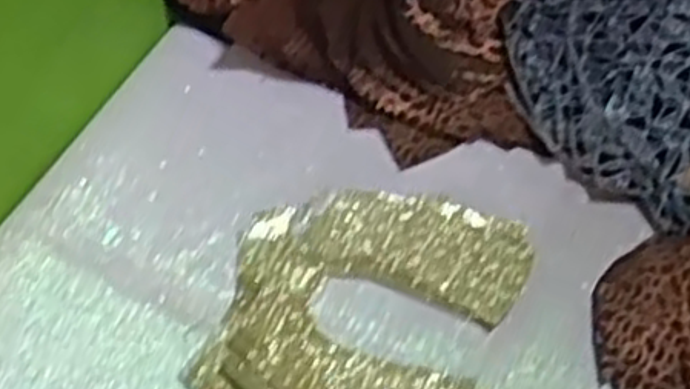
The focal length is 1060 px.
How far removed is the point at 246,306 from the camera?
57.8 centimetres

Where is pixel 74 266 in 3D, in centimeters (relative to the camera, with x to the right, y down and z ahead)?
(-15.2, 4.1, 58.7)

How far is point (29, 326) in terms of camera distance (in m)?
0.564

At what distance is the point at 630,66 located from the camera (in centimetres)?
65.5

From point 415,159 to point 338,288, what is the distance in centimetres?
10.4

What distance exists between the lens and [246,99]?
66.3 cm

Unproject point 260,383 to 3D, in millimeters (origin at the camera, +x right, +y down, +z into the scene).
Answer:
(-45, 100, 555)

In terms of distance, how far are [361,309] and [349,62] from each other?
0.162 m

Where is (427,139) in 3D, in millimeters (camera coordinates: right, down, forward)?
(50, -34, 650)

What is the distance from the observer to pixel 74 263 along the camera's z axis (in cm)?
59.0

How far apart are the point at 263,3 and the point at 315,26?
3.5 centimetres

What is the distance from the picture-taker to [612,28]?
2.204ft

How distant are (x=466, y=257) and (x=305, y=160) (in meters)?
0.116

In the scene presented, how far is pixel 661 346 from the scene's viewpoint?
22.72 inches

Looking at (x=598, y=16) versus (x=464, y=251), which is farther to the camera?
(x=598, y=16)

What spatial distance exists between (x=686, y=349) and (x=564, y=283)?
0.073 m

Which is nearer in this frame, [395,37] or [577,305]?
[577,305]

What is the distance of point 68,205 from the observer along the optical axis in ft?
2.002

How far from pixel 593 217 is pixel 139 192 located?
10.49 inches

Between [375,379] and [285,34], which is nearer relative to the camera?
[375,379]

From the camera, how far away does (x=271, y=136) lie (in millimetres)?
649
